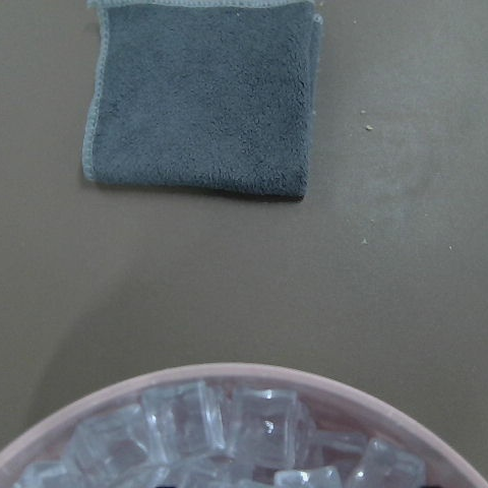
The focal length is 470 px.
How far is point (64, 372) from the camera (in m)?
0.24
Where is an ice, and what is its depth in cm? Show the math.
Pixel: (388, 467)
Edge pixels: (361, 463), (424, 463)
Size in the image = 424 − 361 = 63 px
True size ≈ 2.4 cm
Distance from the camera = focal length × true size / size in the image = 470 × 2.4 / 63 = 17.9 cm
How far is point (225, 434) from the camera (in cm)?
17.4
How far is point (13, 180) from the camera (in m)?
0.26
